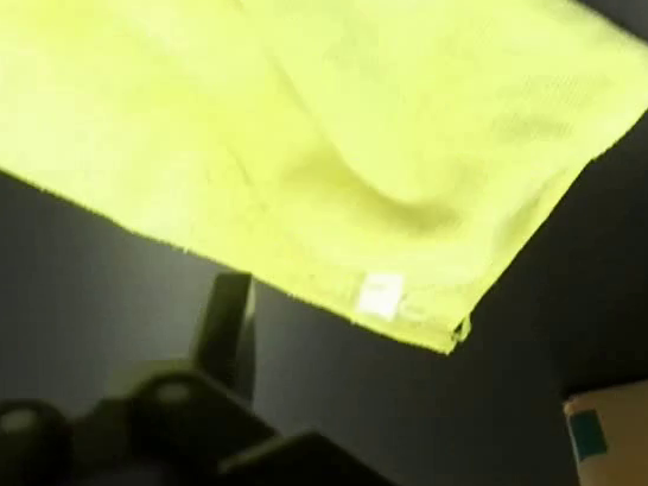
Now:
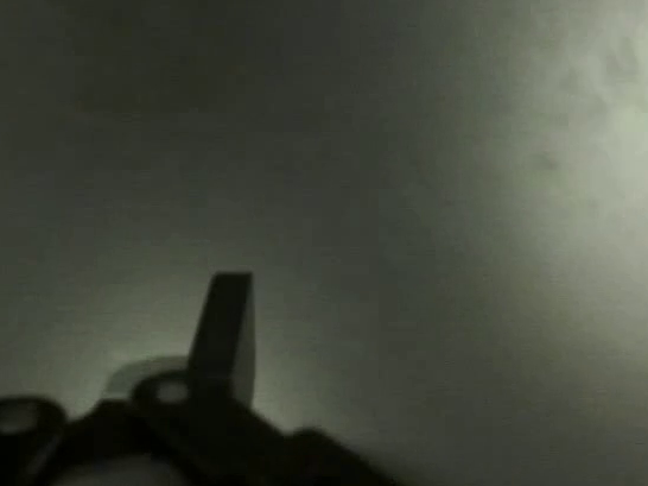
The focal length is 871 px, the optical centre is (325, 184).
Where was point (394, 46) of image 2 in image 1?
out of view
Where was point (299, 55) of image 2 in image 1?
out of view
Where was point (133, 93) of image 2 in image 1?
out of view
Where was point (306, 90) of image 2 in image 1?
out of view
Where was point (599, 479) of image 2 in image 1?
out of view
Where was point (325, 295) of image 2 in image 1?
out of view
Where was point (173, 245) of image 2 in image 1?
out of view
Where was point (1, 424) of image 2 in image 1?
on the gripper
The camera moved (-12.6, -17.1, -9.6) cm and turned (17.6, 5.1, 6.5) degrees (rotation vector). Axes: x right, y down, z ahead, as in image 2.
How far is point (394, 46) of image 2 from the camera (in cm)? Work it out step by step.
Match in image 1: out of view, so can't triangulate
Estimated depth ≈ 33.0 cm
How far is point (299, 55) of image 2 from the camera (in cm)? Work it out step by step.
Match in image 1: out of view, so can't triangulate
Estimated depth ≈ 32.7 cm
